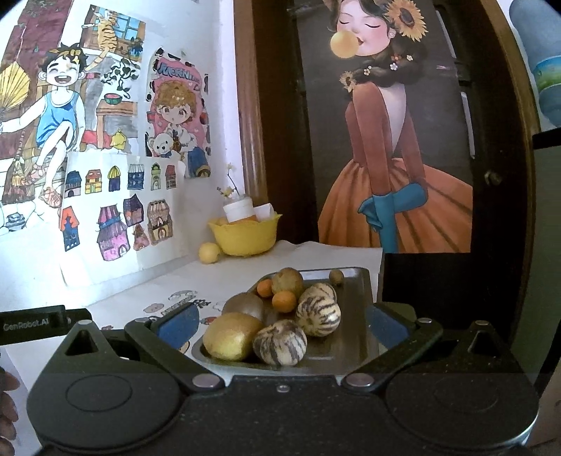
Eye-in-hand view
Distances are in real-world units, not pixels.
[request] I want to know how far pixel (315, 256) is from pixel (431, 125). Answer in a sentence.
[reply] Between pixel (315, 256) and pixel (431, 125), the distance is 63.5 cm.
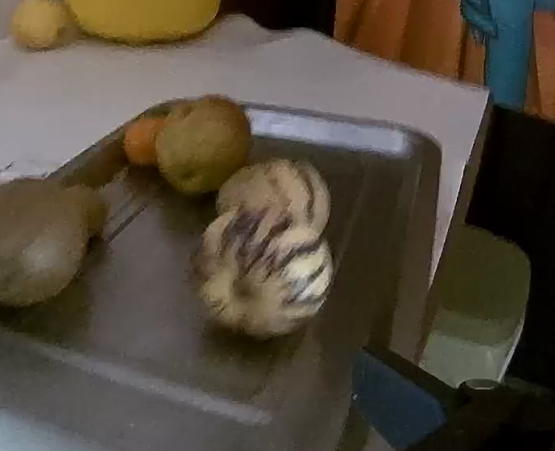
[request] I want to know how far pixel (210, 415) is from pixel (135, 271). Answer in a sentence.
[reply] Between pixel (210, 415) and pixel (135, 271), the distance is 9.4 cm.
